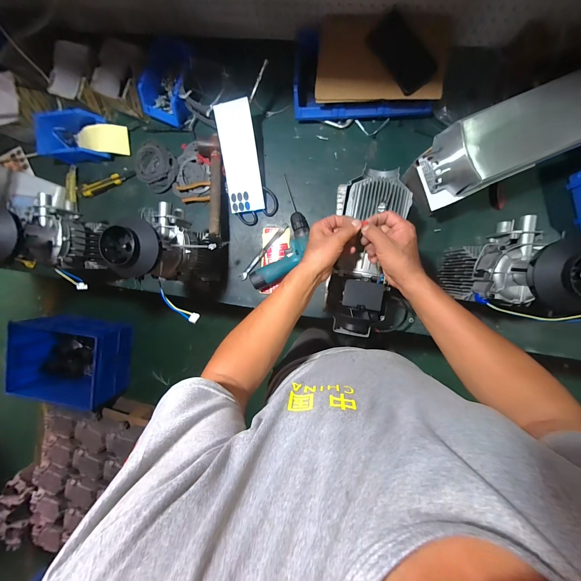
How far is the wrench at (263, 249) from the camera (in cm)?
72.5
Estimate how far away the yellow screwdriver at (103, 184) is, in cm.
76.6
